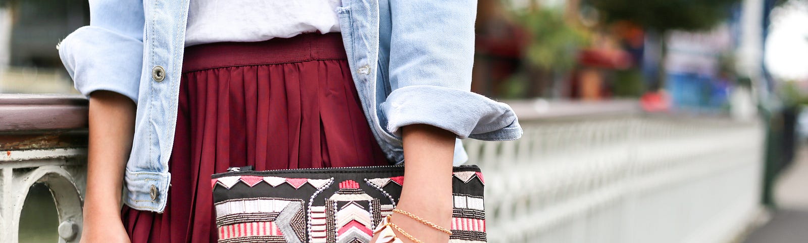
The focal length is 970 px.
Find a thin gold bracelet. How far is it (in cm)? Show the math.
Pixel: (422, 220)
Edge pixels: (394, 208), (451, 233)
Size in the image = sqrt((451 - 394)^2 + (233 - 208)^2) = 62 px
True size ≈ 6.7 cm
Distance from the camera = focal length * true size / size in the image = 970 * 6.7 / 62 = 104.8 cm
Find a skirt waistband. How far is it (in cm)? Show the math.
Pixel: (263, 52)
Edge pixels: (183, 58), (343, 45)
Size in the image = sqrt((343 - 183)^2 + (58 - 45)^2) = 161 px
True size ≈ 17.6 cm
Distance from the camera = focal length * true size / size in the image = 970 * 17.6 / 161 = 106.0 cm
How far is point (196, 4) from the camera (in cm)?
107.2
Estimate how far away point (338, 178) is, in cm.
104.7
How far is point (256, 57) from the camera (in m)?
1.06
